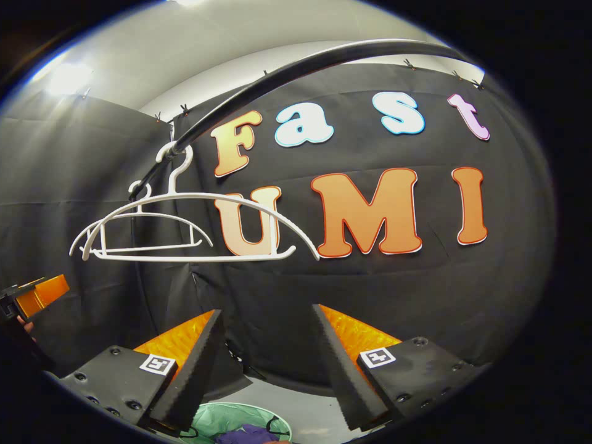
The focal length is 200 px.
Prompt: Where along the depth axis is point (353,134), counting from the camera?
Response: About 24.8in

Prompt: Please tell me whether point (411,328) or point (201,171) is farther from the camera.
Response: Point (201,171)

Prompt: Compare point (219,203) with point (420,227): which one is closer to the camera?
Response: Point (420,227)

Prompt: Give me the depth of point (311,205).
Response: About 26.3in

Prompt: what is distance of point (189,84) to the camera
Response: About 58.6in

